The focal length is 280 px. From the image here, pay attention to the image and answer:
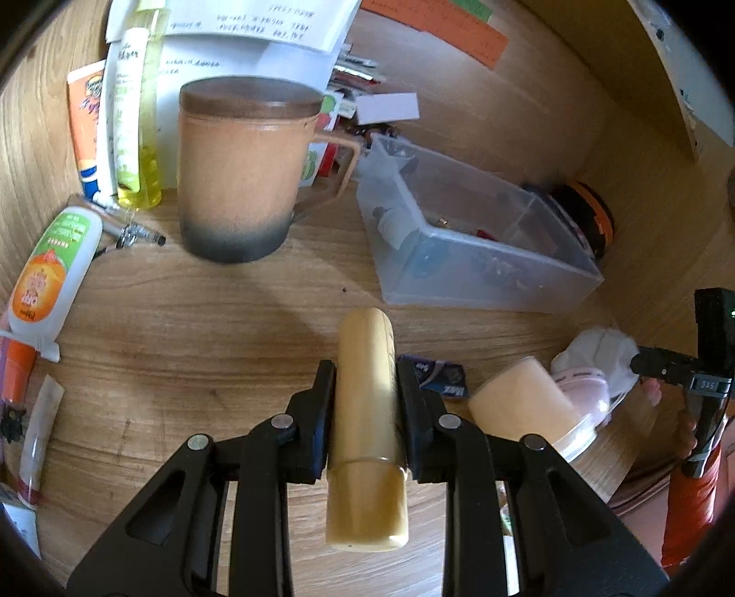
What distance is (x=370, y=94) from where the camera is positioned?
24.8cm

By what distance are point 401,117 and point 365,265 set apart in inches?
7.23

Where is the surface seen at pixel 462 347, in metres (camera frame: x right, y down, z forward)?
(0.074, 0.039, 0.206)

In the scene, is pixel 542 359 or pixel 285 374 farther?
pixel 542 359

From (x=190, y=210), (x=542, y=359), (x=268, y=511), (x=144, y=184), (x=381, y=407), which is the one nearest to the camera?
(x=268, y=511)

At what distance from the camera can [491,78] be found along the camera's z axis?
0.290 m

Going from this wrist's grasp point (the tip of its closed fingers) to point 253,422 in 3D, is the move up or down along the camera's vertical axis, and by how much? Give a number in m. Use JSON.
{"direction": "down", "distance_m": 0.029}

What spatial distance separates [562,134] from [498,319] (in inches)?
17.00

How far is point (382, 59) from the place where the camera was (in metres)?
0.261

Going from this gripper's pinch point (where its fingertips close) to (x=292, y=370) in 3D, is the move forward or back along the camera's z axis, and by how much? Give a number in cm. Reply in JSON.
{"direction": "forward", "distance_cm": 2.0}

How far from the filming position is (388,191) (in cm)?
20.0

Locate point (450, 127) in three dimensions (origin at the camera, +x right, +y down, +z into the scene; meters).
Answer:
(0.127, -0.255, 0.356)

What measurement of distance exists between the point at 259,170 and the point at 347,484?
0.148 meters

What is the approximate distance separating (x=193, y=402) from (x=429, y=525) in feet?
0.465

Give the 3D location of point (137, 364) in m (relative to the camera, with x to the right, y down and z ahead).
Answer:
(-0.127, 0.037, 0.115)

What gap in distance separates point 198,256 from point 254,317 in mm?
66

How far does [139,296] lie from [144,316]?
0.017m

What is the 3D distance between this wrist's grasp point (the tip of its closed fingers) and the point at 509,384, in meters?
0.080

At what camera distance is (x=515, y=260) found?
18.8 centimetres

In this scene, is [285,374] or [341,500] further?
[285,374]

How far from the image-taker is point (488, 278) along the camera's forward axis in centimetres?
20.3

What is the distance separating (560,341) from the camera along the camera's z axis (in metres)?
0.263

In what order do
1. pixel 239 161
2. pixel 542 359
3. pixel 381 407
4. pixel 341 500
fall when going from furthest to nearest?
pixel 542 359 → pixel 239 161 → pixel 381 407 → pixel 341 500

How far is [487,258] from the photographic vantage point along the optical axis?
18.2 cm

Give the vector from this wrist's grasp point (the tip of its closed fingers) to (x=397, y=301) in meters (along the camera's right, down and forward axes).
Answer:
(0.023, -0.032, 0.079)

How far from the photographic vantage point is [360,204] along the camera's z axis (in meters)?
0.279
